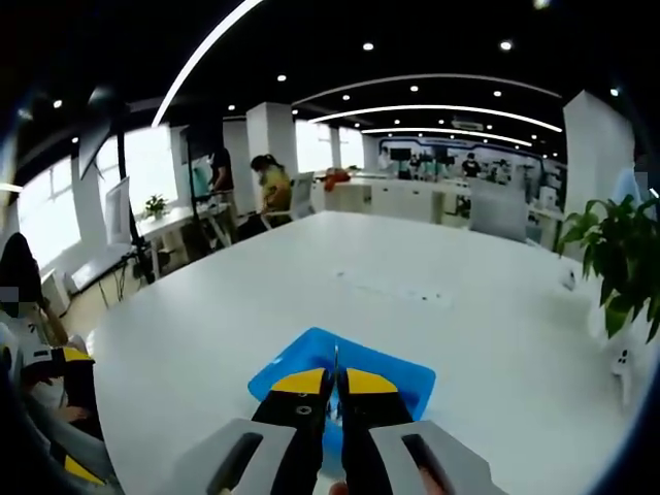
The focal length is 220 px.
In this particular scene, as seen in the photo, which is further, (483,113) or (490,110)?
(483,113)

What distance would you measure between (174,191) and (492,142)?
7468mm

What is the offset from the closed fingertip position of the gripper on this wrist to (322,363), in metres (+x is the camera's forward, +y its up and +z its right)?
(0.145, -0.071, -0.018)

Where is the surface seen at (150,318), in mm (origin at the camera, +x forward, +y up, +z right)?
(361, -125, -420)

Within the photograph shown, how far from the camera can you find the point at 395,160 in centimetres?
475.8

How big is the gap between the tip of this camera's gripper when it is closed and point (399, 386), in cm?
14.4

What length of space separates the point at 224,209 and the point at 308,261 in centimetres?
190.4

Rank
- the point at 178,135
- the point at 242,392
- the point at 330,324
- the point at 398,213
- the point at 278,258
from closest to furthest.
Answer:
the point at 242,392 → the point at 330,324 → the point at 278,258 → the point at 398,213 → the point at 178,135

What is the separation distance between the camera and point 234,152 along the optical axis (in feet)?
13.040

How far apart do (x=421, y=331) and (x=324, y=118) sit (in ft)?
18.817

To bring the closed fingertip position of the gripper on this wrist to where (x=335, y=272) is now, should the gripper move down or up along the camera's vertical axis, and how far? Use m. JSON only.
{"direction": "up", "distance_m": 0.041}

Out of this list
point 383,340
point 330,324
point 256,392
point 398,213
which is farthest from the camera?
point 398,213

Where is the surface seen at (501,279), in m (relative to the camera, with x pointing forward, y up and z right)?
(0.425, -0.040, 0.422)

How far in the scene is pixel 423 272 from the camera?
0.490 m

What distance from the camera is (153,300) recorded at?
426 millimetres

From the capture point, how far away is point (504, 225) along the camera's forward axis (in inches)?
43.00

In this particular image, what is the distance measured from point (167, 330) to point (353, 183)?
2.943m

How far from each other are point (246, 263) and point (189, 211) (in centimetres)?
202.5

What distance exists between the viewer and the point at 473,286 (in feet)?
1.369

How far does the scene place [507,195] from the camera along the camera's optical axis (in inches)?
41.14

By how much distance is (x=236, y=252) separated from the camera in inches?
27.25

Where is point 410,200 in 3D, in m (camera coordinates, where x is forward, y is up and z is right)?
(2.350, 0.738, 0.911)

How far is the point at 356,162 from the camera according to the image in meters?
5.712

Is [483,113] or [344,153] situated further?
[344,153]

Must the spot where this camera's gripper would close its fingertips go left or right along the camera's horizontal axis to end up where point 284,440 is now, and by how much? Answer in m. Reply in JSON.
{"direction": "left", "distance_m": 0.017}

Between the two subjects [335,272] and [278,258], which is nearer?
[335,272]

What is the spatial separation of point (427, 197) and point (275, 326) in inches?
93.17
